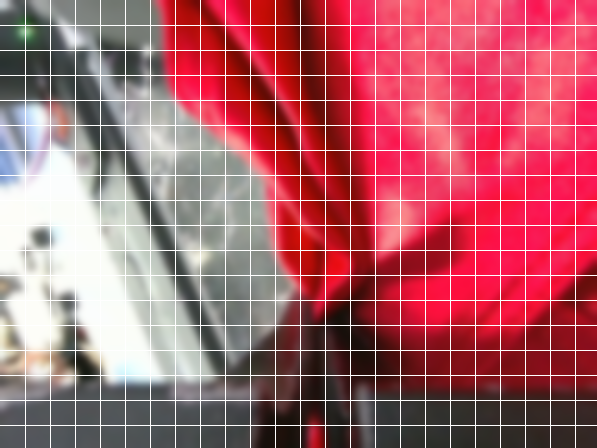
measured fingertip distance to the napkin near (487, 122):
8.1 cm
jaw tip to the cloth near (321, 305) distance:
2.5 cm
